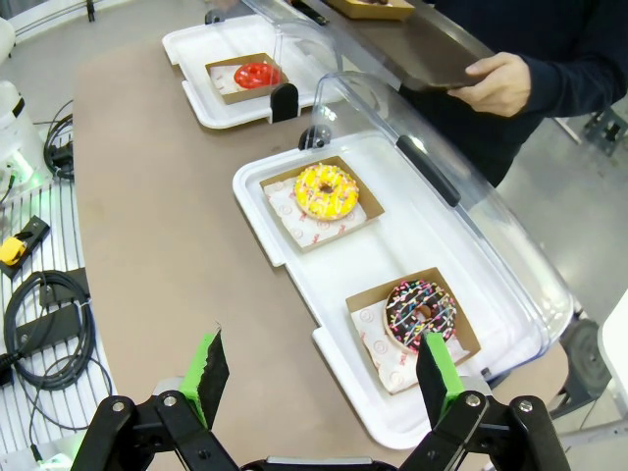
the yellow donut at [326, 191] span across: 9.6 centimeters
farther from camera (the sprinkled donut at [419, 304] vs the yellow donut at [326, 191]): the yellow donut
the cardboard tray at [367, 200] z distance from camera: 52.7 centimeters
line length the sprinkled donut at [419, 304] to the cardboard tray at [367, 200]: 18.0 centimeters
